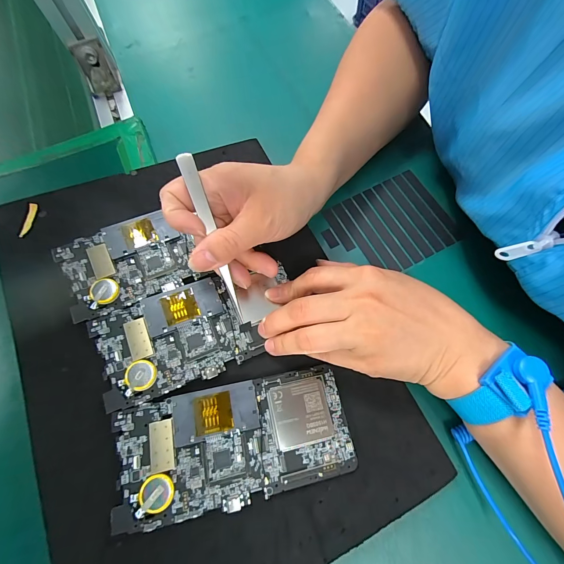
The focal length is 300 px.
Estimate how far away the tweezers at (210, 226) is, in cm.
21.6
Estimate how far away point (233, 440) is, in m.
0.202
